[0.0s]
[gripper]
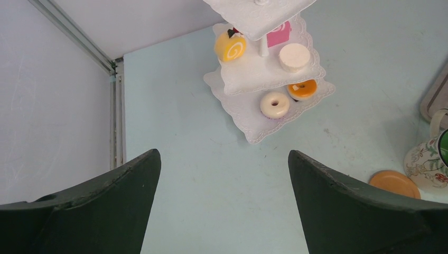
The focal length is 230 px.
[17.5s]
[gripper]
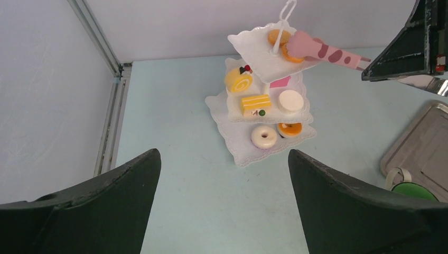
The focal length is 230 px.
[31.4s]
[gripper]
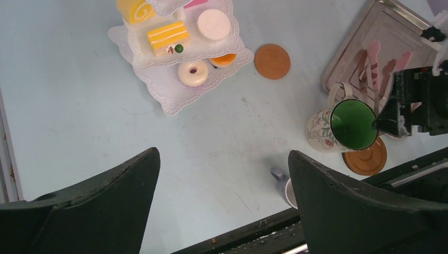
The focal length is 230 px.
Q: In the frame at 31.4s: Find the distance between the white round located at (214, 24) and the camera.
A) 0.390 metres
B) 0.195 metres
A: A) 0.390 metres
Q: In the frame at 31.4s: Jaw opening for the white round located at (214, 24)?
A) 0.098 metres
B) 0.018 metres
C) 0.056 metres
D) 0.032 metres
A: C) 0.056 metres
